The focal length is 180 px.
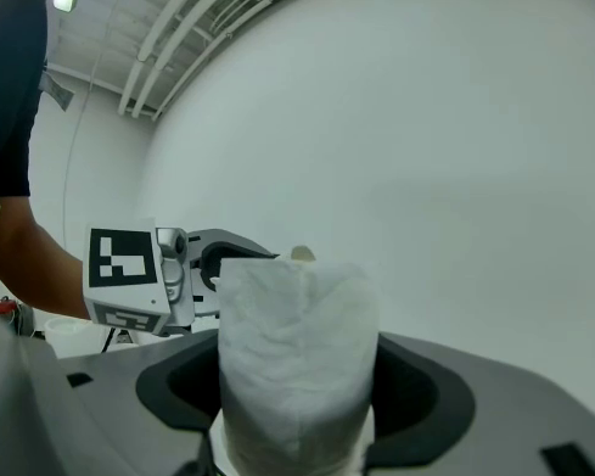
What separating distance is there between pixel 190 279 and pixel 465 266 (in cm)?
33.4

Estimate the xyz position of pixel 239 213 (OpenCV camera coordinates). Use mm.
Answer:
(-157, -66, 480)

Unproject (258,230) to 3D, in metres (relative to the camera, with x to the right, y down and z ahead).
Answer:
(-0.091, -0.017, 0.426)

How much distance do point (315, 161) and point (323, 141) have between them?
4.6 centimetres

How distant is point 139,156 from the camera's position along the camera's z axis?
1639mm

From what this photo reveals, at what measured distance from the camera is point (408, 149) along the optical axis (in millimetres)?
259

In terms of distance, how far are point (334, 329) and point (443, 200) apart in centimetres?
26.9

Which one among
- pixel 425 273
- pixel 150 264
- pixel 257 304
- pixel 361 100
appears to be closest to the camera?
pixel 257 304

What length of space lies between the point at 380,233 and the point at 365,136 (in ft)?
0.596

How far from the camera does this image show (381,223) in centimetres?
27.3

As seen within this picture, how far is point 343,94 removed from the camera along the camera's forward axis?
34.4 centimetres

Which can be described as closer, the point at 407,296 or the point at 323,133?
the point at 407,296

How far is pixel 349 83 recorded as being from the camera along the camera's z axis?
338 mm

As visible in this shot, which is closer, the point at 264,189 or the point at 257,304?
the point at 257,304

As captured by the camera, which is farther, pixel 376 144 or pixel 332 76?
pixel 332 76

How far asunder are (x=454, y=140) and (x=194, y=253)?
15.72 inches

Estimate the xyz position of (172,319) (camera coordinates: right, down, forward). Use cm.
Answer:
(-11.4, 7.4, 14.0)

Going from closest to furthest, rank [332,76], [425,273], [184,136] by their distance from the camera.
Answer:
[425,273] → [332,76] → [184,136]

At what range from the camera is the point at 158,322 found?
125mm

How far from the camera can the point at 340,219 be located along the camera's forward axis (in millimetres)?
314

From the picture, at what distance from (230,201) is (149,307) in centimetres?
44.0

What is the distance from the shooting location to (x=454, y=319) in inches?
7.55

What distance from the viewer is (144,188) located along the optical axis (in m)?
1.387
